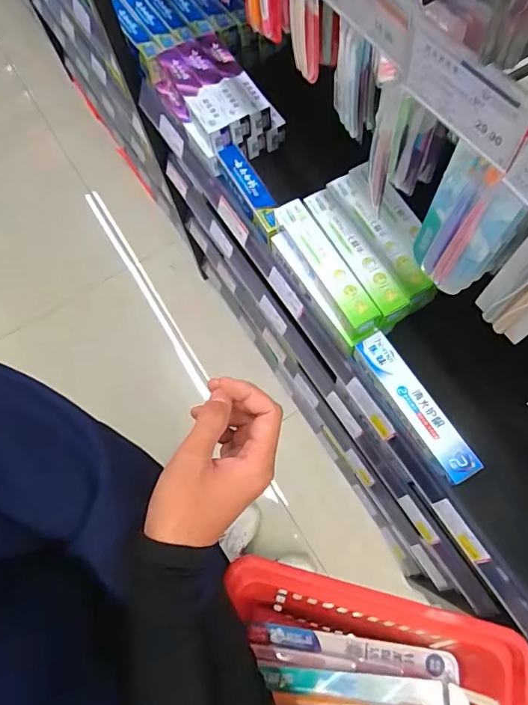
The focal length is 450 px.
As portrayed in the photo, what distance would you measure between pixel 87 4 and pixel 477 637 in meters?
1.29

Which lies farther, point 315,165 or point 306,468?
point 306,468

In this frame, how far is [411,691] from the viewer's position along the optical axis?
440 millimetres

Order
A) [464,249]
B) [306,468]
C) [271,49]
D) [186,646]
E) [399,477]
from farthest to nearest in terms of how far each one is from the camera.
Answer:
[306,468] > [271,49] > [399,477] > [464,249] > [186,646]

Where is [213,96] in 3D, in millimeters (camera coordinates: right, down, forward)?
(-84, -433, 768)

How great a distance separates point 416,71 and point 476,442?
2.009ft

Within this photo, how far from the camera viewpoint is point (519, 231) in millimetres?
395

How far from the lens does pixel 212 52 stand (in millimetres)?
802

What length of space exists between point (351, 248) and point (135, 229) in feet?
4.66

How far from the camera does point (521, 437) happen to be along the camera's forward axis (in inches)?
27.38

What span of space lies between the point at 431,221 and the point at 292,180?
525 mm

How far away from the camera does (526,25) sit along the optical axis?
15.38 inches

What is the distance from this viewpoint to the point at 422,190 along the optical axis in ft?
1.76

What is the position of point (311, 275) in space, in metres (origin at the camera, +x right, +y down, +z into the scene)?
(0.072, -0.116, 0.675)

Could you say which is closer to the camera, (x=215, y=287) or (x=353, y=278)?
(x=353, y=278)

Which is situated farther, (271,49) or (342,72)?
(271,49)

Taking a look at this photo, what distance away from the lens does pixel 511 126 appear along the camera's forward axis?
24.2 centimetres

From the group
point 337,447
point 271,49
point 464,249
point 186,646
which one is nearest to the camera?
point 186,646

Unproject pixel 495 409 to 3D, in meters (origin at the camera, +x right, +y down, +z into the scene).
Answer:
(0.380, 0.093, 0.719)

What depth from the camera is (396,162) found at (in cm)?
49.9

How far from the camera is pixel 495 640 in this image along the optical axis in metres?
0.40

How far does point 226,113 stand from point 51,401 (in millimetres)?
631

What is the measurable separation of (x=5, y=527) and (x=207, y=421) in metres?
0.13
